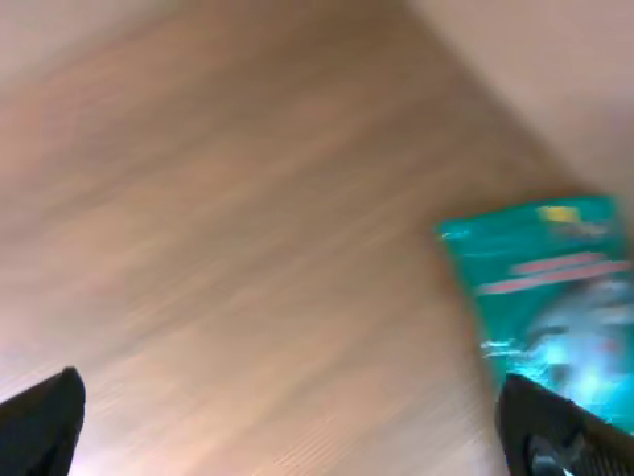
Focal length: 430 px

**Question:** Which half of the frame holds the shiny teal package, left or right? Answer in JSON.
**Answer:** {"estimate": "right"}

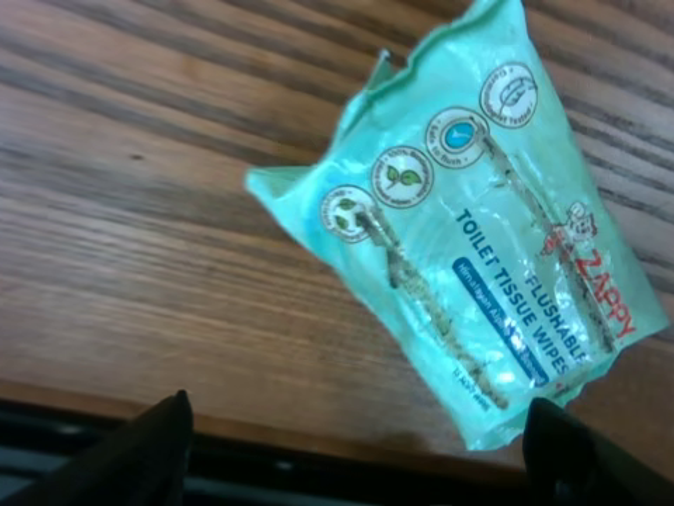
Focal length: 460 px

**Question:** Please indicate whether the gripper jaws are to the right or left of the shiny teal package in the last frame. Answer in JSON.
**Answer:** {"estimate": "left"}

